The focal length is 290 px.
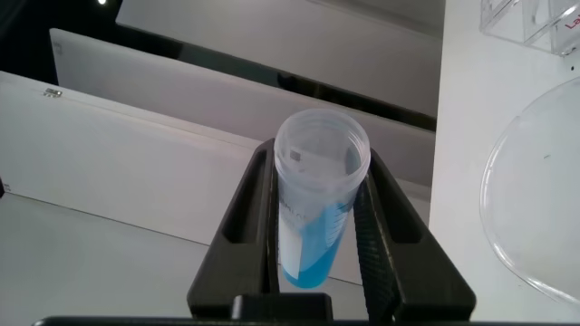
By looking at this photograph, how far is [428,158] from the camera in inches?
41.74

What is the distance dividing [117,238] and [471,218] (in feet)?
3.60

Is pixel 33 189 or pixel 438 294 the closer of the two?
pixel 438 294

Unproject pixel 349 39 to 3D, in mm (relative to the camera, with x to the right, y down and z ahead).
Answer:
(322, -611, 1454)

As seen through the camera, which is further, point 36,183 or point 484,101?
point 36,183

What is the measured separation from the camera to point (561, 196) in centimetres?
10.5

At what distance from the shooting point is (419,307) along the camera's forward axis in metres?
0.06

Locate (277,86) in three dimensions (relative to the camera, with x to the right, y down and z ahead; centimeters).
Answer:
(-3.5, -37.5, 145.4)

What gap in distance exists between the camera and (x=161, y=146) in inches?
33.47

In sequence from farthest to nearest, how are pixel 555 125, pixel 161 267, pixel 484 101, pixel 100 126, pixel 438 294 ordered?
pixel 161 267
pixel 100 126
pixel 484 101
pixel 555 125
pixel 438 294

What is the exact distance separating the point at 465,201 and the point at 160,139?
0.77 m

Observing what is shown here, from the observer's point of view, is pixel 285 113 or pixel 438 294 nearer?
pixel 438 294

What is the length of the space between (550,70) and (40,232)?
136.4 cm

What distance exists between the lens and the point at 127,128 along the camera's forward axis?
827 mm

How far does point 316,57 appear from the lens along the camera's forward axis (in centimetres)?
143.6

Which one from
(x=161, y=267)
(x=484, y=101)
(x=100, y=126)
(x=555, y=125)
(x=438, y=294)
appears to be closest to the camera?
(x=438, y=294)

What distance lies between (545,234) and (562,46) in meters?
0.21

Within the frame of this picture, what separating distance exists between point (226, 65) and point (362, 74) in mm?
673

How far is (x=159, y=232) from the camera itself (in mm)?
1049

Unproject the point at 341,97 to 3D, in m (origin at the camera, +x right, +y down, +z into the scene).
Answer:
(0.286, -0.329, 1.486)

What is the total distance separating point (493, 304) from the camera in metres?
0.23

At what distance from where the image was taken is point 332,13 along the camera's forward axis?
4.765 feet

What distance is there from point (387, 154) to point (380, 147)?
0.04 metres
